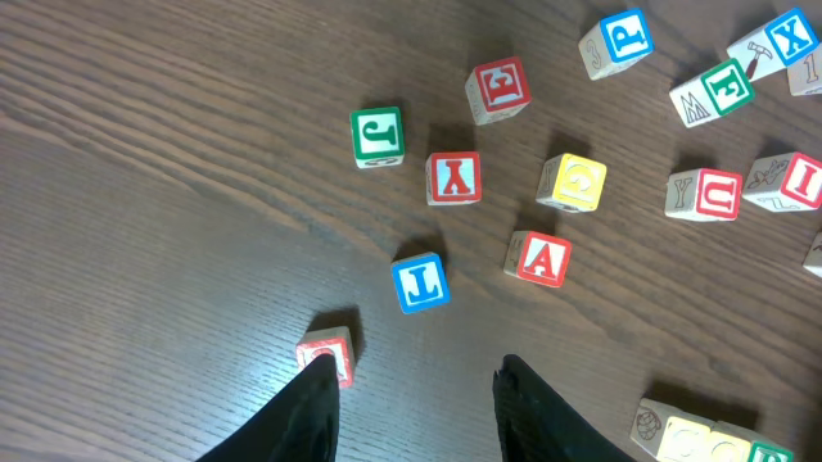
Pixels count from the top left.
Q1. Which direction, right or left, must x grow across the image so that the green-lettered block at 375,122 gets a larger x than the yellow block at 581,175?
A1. left

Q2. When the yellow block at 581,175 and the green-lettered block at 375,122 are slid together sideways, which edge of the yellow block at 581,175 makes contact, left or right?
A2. left

